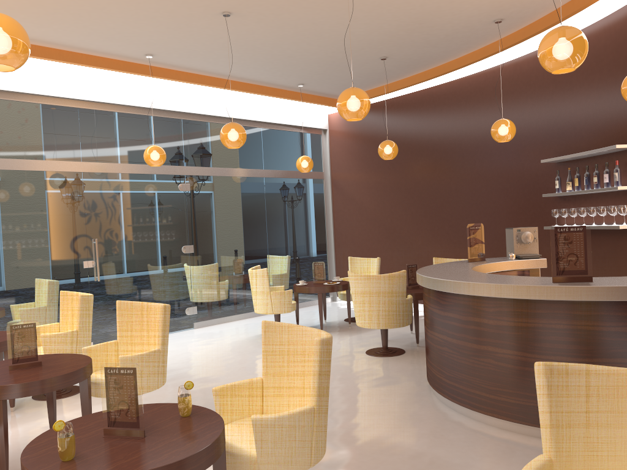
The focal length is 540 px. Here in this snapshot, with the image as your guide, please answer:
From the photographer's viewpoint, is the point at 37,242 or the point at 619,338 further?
the point at 37,242

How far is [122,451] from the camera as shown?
230 cm

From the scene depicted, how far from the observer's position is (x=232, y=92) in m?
9.08

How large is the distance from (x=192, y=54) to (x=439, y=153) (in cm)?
425

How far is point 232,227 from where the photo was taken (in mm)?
9396

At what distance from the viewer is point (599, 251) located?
21.4 ft

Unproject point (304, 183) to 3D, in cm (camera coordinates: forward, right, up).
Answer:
(1060, -19, 101)

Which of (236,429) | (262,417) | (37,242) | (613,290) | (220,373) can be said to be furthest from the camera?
(37,242)

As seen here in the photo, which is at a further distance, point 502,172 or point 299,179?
point 299,179

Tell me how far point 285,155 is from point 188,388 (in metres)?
7.90

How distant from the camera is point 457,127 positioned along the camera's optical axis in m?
8.74

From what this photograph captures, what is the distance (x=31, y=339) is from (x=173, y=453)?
2193 millimetres

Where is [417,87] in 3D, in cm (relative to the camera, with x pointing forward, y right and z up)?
(945, 182, 256)

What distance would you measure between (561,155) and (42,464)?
22.3ft

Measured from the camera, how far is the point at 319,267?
8.40 meters

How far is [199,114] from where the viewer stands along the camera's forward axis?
8.94 meters

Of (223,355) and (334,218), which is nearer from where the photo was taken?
(223,355)

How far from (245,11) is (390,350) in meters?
4.26

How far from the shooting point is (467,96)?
853cm

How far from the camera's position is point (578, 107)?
265 inches

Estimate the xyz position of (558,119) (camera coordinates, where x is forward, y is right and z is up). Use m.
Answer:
(7.07, 3.19, 1.51)

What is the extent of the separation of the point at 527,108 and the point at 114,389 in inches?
270

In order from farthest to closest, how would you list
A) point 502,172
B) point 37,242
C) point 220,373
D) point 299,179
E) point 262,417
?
point 299,179 > point 502,172 > point 37,242 > point 220,373 > point 262,417
